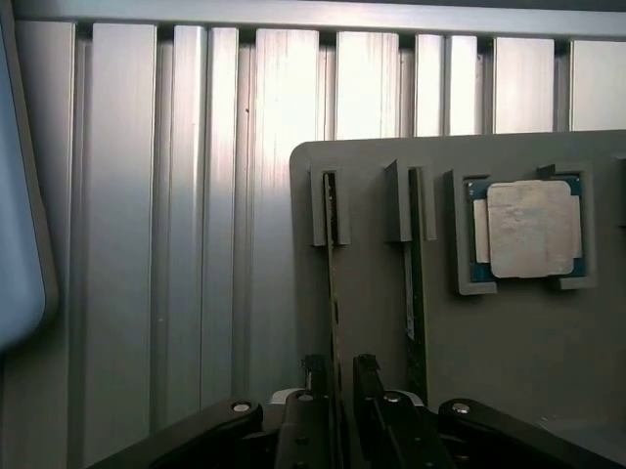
In this picture, how far from the camera is the grey holder tray located at (x=372, y=196) in cm?
roughly 18.3 cm

In this picture, how far from the camera is the square silver processor chip located at (x=528, y=229) in cm?
roughly 17.1 cm

In this picture, how far from the camera is the ram located at (x=333, y=284) in cm?
roughly 16.7 cm

In this picture, how far from the camera is the spot at (x=156, y=220) in cm?
roughly 18.8 cm

In this picture, how far from the camera is the spot at (x=590, y=112) in cm?
roughly 19.3 cm

In this picture, how far from the camera is the spot at (x=49, y=336) in cm?
roughly 18.5 cm

